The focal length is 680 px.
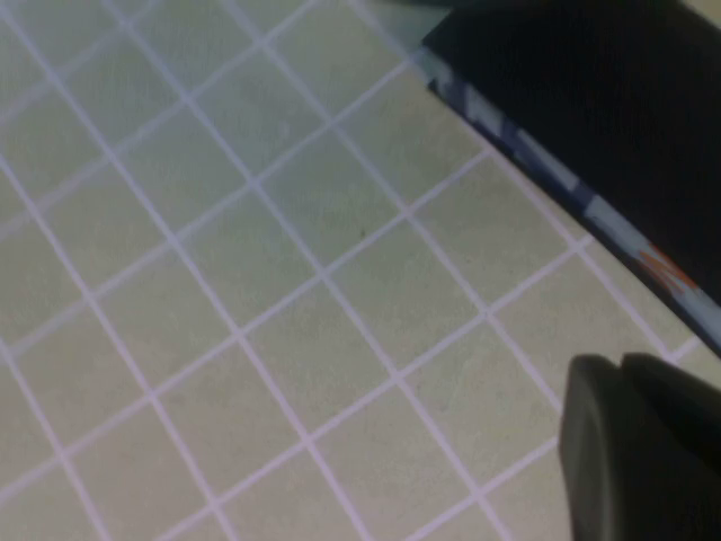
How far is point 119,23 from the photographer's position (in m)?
0.301

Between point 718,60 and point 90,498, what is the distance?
0.270m

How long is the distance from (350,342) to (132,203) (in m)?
0.109

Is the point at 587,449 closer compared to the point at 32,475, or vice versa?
the point at 587,449

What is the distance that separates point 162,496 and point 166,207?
11.2cm

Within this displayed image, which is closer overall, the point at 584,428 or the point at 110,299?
the point at 584,428

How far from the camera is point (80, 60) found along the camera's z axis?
300 millimetres

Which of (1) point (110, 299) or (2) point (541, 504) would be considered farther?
(1) point (110, 299)

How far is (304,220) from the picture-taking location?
26.8cm

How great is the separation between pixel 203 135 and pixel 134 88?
1.56 inches

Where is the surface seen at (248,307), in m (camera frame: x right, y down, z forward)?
(-0.043, 0.009, 0.264)

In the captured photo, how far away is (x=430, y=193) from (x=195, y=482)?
0.460 ft

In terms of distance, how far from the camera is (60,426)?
26.7 cm

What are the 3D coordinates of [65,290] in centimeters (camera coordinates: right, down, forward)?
(-11.8, 0.2, 27.9)

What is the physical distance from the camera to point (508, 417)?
24.3 cm

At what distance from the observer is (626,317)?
242 mm

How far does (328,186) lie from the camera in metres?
0.269

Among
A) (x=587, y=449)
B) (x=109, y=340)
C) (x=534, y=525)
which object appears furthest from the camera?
(x=109, y=340)

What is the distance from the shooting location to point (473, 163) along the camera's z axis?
262mm

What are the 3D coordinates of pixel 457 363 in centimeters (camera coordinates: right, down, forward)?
(3.6, 2.9, 24.8)

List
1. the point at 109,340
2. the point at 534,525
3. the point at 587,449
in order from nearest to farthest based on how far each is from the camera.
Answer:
the point at 587,449
the point at 534,525
the point at 109,340

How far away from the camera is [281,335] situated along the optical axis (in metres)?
0.260
